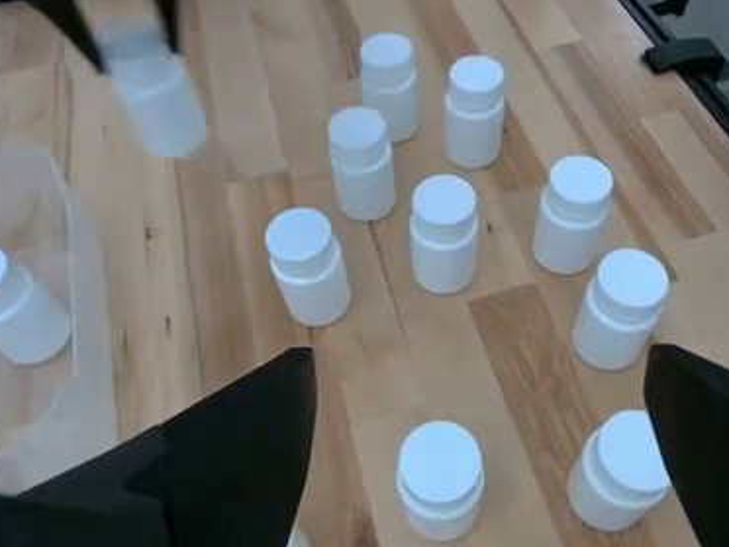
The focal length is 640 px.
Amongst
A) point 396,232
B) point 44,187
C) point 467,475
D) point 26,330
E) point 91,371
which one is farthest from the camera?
point 44,187

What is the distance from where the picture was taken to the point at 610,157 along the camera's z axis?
1.458ft

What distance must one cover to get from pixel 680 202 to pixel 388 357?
8.98 inches

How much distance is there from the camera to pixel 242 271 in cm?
42.4

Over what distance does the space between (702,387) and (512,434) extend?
272mm

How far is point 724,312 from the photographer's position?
1.205ft

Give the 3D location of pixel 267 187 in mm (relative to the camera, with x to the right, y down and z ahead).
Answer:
(-68, -62, 463)

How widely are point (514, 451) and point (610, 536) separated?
0.063 m

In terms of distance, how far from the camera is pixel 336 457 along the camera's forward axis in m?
0.348

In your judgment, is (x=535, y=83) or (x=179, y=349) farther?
(x=535, y=83)

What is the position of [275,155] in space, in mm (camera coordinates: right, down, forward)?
(-65, -88, 480)

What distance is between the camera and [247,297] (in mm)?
413

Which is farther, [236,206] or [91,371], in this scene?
[236,206]

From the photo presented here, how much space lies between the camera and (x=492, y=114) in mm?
411

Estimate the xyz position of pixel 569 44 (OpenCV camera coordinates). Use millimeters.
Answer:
(173, -194, 518)

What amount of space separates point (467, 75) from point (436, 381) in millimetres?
196

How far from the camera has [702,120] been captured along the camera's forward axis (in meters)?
0.454

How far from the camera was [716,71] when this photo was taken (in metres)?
0.486

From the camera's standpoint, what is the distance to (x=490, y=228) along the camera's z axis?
422 millimetres

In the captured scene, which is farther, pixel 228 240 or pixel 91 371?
pixel 228 240

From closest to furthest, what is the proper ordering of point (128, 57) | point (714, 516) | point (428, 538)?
point (714, 516) < point (428, 538) < point (128, 57)

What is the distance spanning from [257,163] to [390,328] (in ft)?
0.565

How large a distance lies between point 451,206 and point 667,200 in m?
0.176
